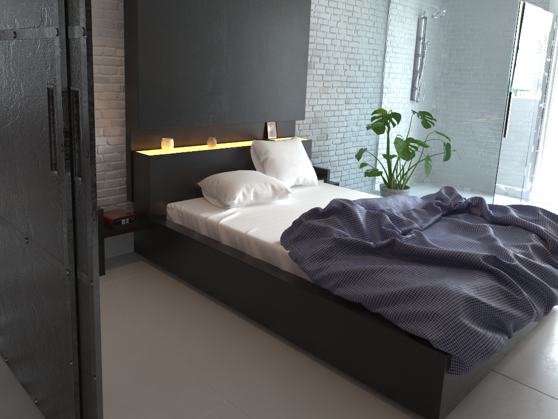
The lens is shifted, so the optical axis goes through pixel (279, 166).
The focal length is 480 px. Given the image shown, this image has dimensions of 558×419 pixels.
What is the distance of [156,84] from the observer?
328 centimetres

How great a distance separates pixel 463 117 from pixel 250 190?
8.98ft

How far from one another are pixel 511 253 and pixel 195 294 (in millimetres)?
1775

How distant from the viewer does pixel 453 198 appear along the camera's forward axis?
3.04 m

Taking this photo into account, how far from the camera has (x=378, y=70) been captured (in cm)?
546

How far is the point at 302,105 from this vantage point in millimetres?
4361

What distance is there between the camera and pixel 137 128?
325 centimetres

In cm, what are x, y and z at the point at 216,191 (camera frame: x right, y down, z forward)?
(-44, 17, 336)

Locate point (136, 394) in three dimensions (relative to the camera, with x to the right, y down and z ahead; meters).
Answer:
(-0.60, 0.96, 2.02)

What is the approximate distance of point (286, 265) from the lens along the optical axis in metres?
2.52

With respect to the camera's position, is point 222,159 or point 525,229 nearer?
point 525,229

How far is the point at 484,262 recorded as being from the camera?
2.12m

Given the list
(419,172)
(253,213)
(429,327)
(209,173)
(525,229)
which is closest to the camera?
(429,327)

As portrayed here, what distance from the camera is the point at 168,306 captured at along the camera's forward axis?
278cm

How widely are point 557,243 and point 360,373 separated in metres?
1.23

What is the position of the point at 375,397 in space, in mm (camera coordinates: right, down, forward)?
(417, 993, 2073)

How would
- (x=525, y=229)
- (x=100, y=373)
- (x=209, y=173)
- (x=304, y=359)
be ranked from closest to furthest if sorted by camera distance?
1. (x=100, y=373)
2. (x=304, y=359)
3. (x=525, y=229)
4. (x=209, y=173)

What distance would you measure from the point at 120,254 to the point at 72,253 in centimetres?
208

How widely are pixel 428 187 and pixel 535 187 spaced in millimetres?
1405

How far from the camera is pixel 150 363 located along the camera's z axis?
2237 millimetres

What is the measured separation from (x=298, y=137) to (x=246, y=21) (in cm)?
134

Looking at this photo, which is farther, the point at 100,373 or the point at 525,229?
the point at 525,229

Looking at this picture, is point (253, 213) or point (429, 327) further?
point (253, 213)
